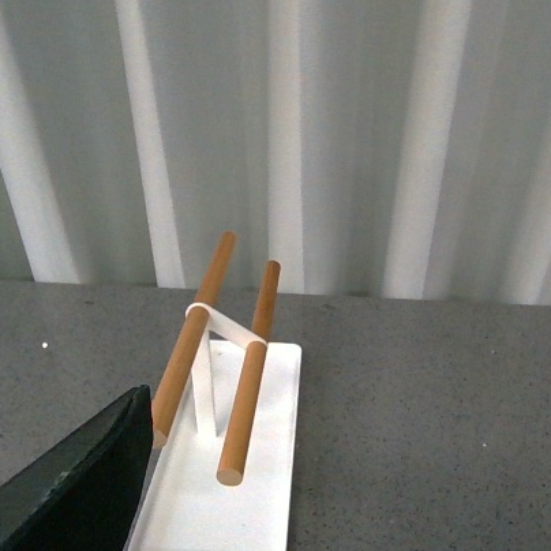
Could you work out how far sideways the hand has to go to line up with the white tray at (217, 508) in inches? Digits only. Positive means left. +3.4
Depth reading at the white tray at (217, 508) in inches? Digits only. 16.2
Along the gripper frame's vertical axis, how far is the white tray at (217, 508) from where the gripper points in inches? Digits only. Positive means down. +10.8
